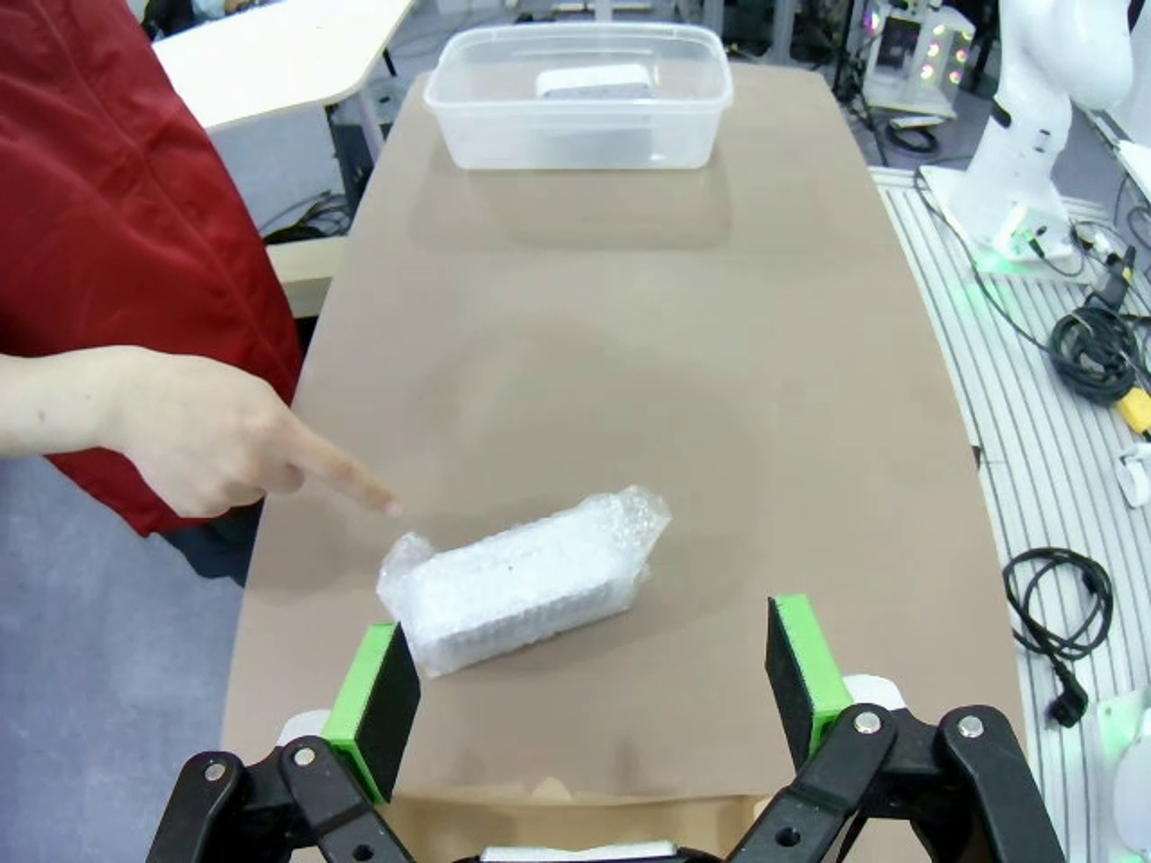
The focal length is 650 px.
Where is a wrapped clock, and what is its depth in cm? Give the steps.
Position in the image: (524, 583)
Edges: (392, 616), (669, 519)
Apparent span = √((669 - 392)² + (616 - 519)²) = 293 px
True span ≈ 17.7 cm
Depth = focal length · true span / apparent span = 650 · 17.7 / 293 = 39.3 cm
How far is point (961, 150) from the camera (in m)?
2.31
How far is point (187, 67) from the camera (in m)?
1.01
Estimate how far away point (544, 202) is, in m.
0.67
